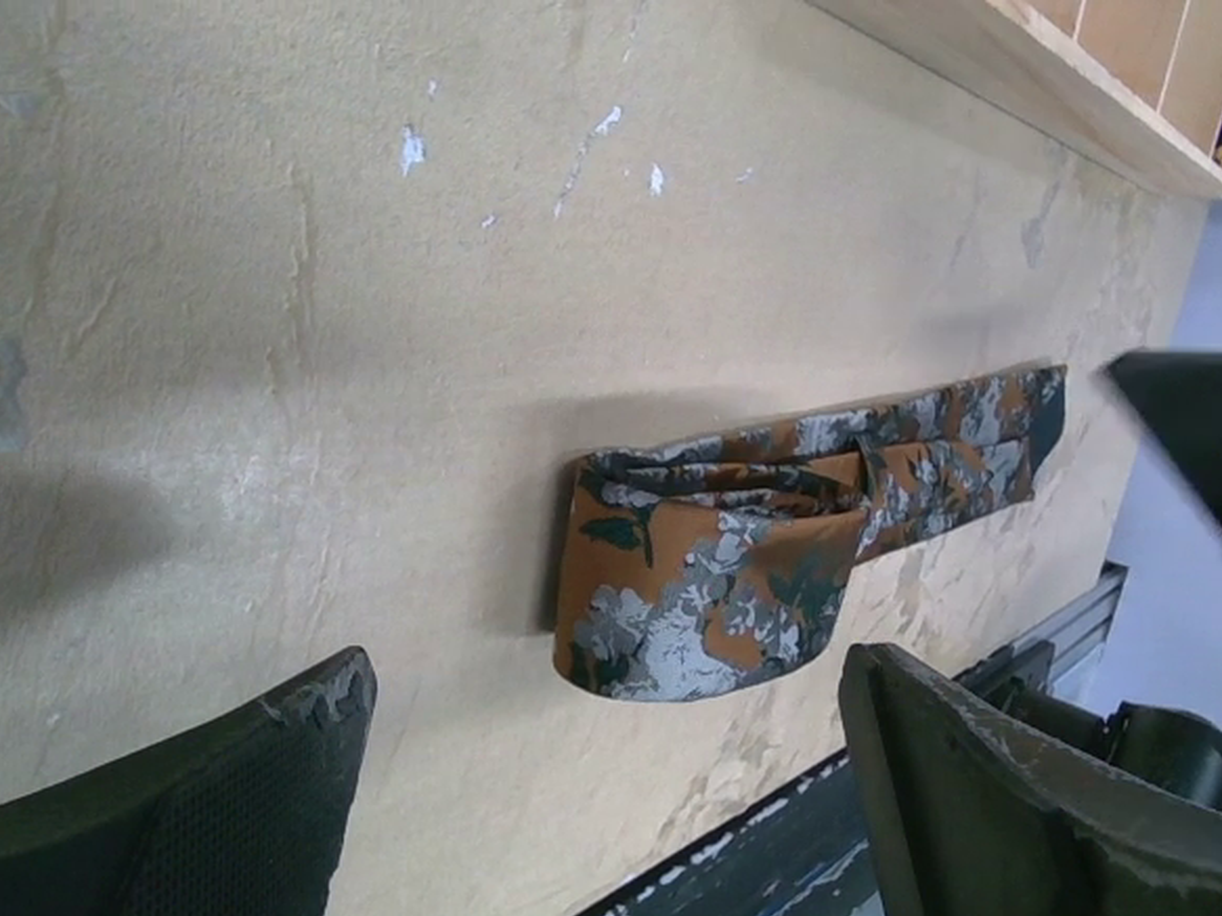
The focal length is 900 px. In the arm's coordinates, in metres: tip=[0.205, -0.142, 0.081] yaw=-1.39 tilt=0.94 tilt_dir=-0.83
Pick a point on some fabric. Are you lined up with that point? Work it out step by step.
Fabric: at (728, 522)
Where the gripper would land if lowered straight down: (375, 541)
Error right in the image: about 0.064 m
Error up in the image: about -0.002 m
Image right, in the arm's axes = (cos(yaw), sin(yaw)) = (cos(-1.39), sin(-1.39)) = (0.180, -0.984)
Image up, in the arm's axes = (-sin(yaw), cos(yaw)) = (0.984, 0.180)
Move = error right * image right + error up * image up = 0.064 * (0.180, -0.984) + (-0.002) * (0.984, 0.180) = (0.010, -0.063) m
Goal = tip + move = (0.205, -0.142) + (0.010, -0.063) = (0.215, -0.205) m
Length of the move = sqrt(0.010^2 + (-0.063)^2) = 0.064 m
Lined up (within 0.02 m)? 0.064 >= 0.02, so no
